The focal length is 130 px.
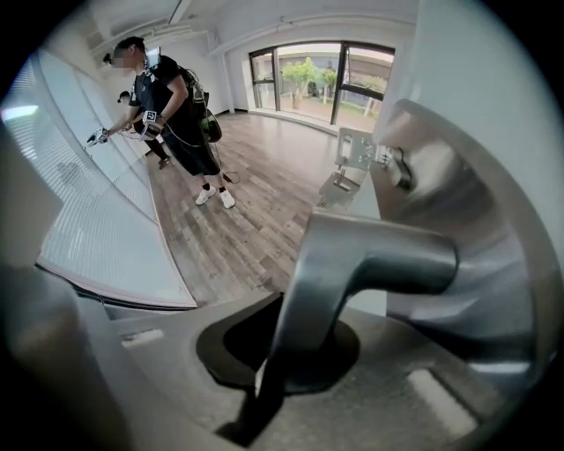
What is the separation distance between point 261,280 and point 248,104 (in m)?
4.710

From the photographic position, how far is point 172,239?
122.4cm

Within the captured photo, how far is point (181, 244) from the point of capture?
1193mm

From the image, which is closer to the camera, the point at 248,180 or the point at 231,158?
the point at 248,180

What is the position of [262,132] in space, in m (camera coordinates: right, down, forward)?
(-0.464, -1.934, 2.377)

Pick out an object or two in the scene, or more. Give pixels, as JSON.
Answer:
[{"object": "latch plate", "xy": [356, 155]}]

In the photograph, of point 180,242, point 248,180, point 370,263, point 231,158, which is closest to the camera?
point 370,263

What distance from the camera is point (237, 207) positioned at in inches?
55.44

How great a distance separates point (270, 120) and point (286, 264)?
3.396 meters

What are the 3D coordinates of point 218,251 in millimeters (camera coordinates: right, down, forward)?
(-611, 227, 1155)

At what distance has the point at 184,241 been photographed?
3.958ft

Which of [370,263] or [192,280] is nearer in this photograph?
[370,263]

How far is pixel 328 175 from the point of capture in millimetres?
1624

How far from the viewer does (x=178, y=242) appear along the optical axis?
1202 mm

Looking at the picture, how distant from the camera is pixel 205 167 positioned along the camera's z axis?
3.656 ft

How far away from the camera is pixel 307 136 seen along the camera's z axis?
2210 mm

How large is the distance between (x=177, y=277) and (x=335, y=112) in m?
3.609

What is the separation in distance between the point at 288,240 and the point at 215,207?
929 mm
